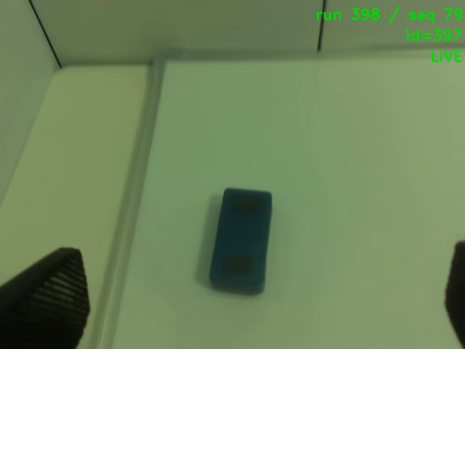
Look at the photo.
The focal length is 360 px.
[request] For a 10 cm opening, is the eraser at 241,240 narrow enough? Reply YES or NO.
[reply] YES
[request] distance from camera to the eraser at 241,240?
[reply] ~43.0 cm
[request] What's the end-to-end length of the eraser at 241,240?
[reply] ~12.5 cm
